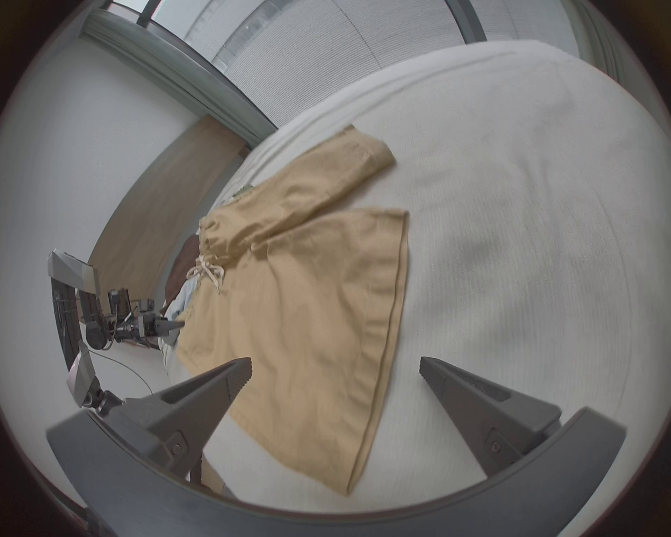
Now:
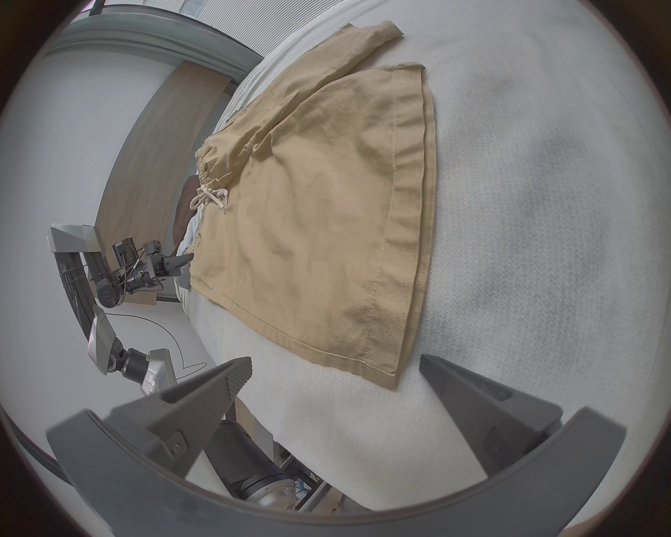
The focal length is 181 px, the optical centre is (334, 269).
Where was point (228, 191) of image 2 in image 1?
[224, 271]
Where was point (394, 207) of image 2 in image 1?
[358, 369]
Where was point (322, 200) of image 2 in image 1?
[305, 334]
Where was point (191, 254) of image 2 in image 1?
[181, 322]
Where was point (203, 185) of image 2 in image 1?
[202, 256]
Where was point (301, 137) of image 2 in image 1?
[294, 258]
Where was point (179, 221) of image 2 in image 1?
[174, 277]
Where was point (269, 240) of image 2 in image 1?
[257, 348]
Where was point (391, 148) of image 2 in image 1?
[364, 312]
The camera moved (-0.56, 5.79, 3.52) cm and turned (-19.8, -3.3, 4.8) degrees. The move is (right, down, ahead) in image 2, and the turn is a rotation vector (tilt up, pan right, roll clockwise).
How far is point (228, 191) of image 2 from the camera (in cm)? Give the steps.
Same point in image 1: (224, 271)
Lens distortion: too large to triangulate
Estimated depth ≈ 32.0 cm
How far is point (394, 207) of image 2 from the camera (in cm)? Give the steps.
Same point in image 1: (358, 369)
Lens distortion: too large to triangulate
Estimated depth ≈ 9.4 cm
